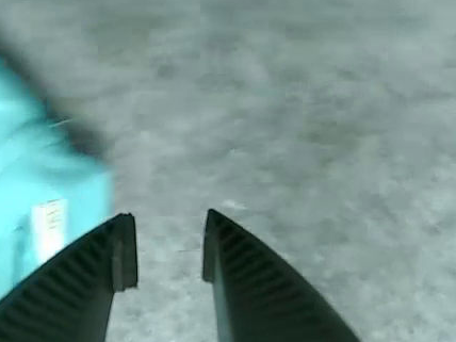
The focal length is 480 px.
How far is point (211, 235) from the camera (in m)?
0.125
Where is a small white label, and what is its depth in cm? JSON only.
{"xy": [49, 216], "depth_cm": 16.7}
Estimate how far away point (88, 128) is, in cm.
16.4
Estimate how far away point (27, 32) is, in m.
0.148
